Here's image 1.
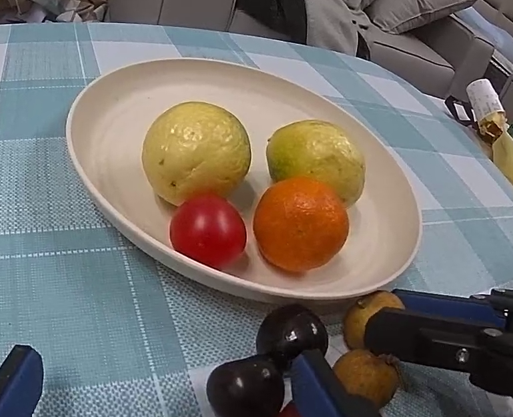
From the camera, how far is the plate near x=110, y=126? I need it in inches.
approx. 8.5 inches
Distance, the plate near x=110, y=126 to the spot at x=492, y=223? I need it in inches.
approx. 12.3 inches
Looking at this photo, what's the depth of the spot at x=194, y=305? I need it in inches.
approx. 6.3 inches
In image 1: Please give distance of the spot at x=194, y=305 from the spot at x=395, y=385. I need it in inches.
approx. 3.4 inches
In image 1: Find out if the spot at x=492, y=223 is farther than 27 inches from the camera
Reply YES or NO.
NO
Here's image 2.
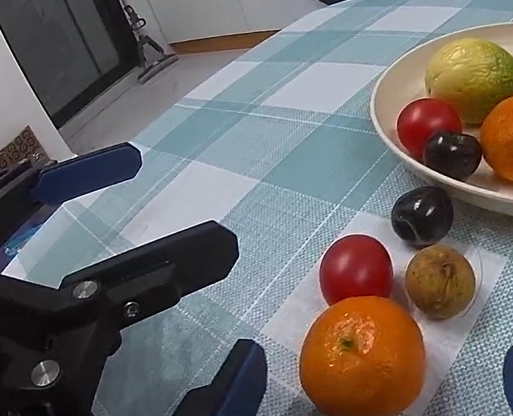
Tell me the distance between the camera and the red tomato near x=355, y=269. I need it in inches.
approx. 5.6 inches
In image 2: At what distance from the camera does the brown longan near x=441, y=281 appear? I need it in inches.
approx. 5.0 inches
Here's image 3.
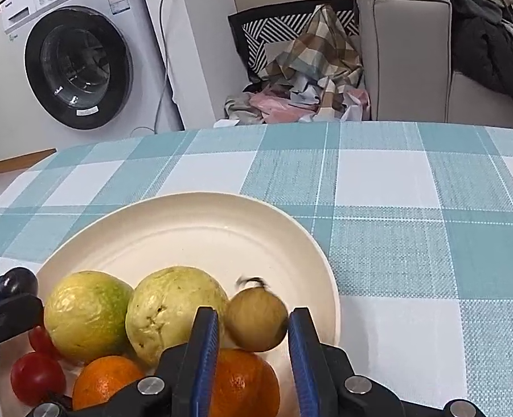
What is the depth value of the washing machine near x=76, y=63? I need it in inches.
approx. 48.2 inches
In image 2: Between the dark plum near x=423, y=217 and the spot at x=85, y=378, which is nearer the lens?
the spot at x=85, y=378
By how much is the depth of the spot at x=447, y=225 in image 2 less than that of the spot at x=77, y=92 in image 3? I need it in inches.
39.8 inches
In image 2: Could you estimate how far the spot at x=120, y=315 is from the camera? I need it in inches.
approx. 4.3 inches
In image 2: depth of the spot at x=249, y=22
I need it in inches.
approx. 71.5 inches
